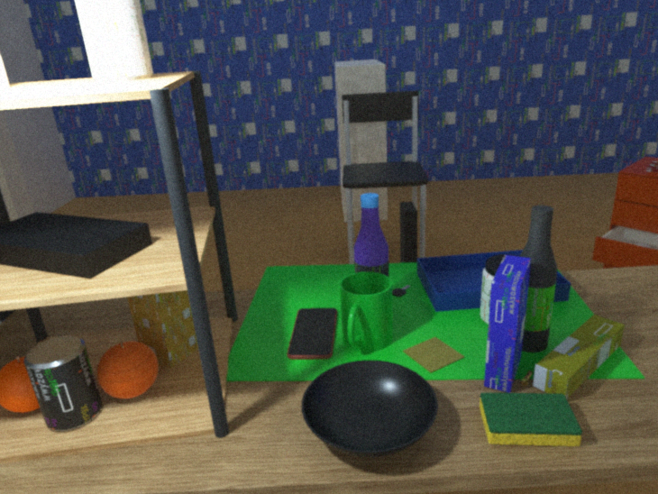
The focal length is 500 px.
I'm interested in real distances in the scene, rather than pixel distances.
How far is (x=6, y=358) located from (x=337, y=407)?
1.965 ft

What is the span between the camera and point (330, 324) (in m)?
0.897

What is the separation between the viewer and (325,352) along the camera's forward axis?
816mm

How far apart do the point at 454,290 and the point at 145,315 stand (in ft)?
1.878

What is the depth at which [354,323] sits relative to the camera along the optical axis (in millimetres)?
810

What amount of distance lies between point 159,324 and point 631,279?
897 millimetres

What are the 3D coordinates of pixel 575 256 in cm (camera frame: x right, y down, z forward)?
(130.9, 5.0, 266.3)

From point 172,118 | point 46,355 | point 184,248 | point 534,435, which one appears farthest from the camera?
point 46,355

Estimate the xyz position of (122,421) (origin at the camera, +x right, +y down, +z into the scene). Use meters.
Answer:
(-0.287, 0.242, 0.700)

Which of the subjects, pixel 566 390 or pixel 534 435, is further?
pixel 566 390

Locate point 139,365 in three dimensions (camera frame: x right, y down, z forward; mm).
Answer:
(-269, 168, 717)

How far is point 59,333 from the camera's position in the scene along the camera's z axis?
3.103ft

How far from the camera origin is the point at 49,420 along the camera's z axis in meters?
0.681

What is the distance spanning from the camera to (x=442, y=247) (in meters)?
2.878

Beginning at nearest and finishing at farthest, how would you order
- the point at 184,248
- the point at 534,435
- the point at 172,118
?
the point at 172,118, the point at 184,248, the point at 534,435

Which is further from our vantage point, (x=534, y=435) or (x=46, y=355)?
(x=46, y=355)

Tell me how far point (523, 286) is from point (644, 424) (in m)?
0.229

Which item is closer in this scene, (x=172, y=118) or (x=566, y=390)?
(x=172, y=118)

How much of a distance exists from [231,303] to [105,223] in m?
0.292

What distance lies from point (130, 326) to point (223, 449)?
0.398 meters

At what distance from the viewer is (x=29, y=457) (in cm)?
65.6

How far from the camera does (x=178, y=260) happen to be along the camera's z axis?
656 millimetres

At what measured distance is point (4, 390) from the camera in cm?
69.3
